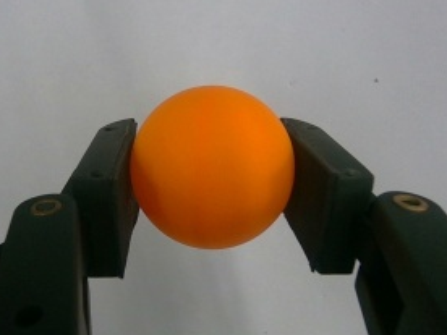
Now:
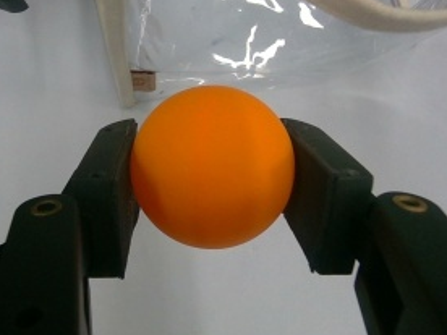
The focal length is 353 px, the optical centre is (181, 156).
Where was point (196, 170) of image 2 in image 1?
moved
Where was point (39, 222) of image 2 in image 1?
on the gripper
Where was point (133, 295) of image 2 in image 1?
hidden
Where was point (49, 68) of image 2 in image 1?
out of view
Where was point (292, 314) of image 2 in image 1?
hidden
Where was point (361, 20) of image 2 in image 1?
moved
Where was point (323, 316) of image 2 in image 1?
[403, 159]
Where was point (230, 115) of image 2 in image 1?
moved
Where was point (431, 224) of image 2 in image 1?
on the gripper
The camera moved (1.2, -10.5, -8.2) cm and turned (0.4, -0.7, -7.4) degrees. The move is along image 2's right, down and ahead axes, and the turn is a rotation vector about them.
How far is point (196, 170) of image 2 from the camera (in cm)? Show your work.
Match in image 1: it moved, so can't triangulate
Depth: about 8.4 cm
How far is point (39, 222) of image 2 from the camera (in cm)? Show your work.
Match in image 1: it moves with the camera, so can't triangulate
Depth: about 7.0 cm
